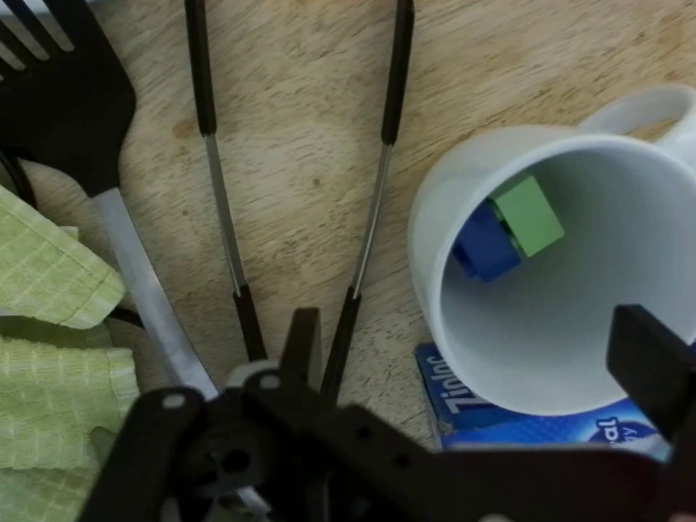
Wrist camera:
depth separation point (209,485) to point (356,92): 13.3 cm.
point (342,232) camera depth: 26.9 cm.
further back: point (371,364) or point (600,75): Point (371,364).
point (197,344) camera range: 28.5 cm.
